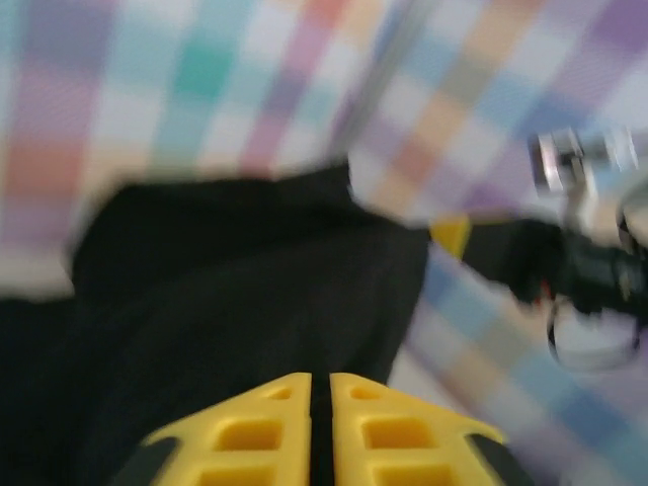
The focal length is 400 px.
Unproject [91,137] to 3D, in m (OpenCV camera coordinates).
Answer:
(-0.297, -0.140, 0.516)

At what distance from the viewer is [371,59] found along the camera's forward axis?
79.3cm

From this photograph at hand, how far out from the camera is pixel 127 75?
496 mm

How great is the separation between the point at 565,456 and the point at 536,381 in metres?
0.131

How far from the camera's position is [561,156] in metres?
0.290

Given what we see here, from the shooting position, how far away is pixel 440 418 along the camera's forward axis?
68 mm

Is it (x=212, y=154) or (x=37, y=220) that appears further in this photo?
(x=212, y=154)

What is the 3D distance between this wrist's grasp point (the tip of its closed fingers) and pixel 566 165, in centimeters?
28.4

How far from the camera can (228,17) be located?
0.536 meters

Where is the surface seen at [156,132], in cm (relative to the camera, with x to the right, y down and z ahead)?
(-23.6, -16.4, 57.7)

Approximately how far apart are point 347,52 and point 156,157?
0.398m

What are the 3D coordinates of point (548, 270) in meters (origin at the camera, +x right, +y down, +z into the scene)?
(0.161, 0.019, 0.277)

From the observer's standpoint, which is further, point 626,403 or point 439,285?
point 439,285

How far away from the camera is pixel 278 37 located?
61.3 cm

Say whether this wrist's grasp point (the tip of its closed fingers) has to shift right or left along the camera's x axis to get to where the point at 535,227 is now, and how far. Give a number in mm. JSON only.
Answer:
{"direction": "right", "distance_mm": 156}

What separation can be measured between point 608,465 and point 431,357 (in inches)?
12.73

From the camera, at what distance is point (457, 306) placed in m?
0.783

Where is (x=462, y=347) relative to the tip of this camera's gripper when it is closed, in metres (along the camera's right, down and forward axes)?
(0.283, 0.169, 0.689)

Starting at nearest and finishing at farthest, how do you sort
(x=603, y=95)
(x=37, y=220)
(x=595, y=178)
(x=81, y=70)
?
(x=595, y=178) → (x=81, y=70) → (x=37, y=220) → (x=603, y=95)

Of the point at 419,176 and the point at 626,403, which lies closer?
the point at 626,403

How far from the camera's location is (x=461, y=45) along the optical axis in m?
0.735

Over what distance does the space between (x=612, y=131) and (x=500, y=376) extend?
0.456 metres

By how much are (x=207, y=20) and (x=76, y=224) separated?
13.55 inches

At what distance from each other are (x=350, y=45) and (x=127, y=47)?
0.407 meters

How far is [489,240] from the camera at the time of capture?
29.5 centimetres

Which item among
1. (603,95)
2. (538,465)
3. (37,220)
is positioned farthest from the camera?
(538,465)

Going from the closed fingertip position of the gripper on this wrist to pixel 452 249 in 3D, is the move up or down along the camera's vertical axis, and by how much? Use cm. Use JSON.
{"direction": "up", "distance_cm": 3.1}
